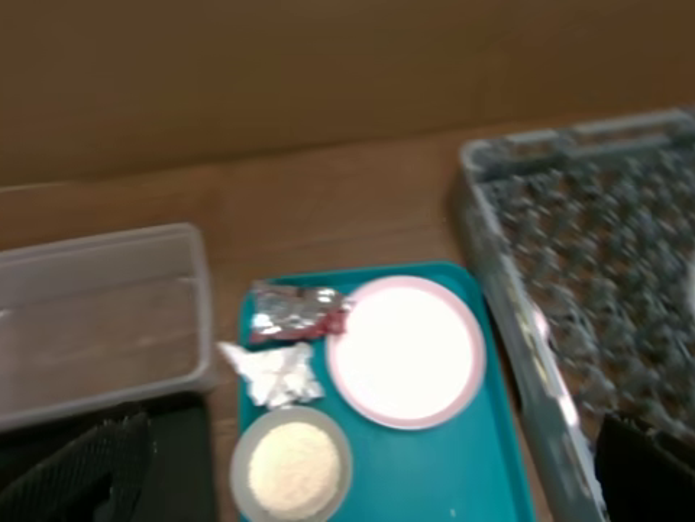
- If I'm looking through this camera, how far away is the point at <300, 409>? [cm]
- ~51.8cm
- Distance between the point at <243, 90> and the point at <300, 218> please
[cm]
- ~18.2cm
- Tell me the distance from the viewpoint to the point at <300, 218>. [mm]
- ~672mm
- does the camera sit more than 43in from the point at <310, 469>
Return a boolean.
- false
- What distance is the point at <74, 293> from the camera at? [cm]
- ~61.5cm
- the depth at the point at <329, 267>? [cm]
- ~63.3cm
